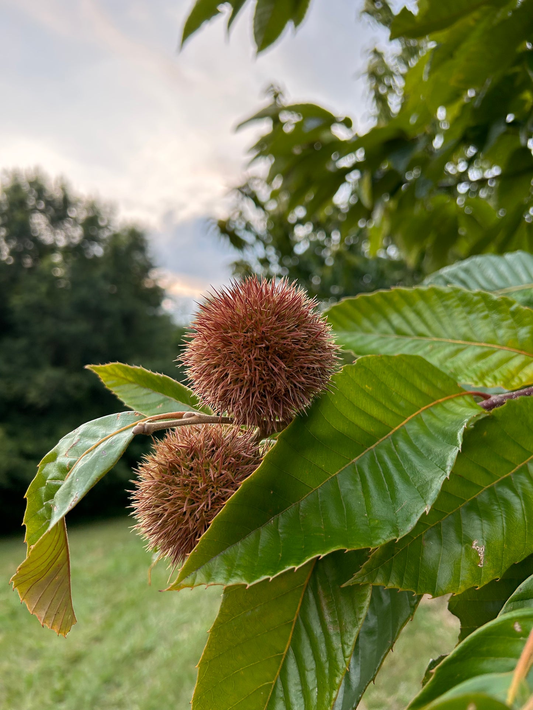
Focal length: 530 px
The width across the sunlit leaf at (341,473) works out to 6.1 cm.
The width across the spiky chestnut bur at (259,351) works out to 6.2 cm.
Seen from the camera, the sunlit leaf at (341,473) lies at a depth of 21.6 cm.
